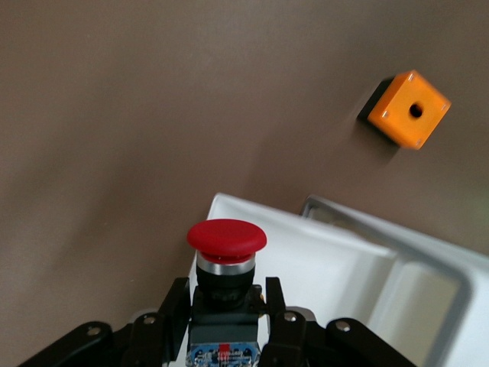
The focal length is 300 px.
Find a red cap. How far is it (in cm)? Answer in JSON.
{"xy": [228, 236], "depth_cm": 14.0}
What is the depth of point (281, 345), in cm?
9.2
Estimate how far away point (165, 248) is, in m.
0.442
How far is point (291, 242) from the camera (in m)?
0.301
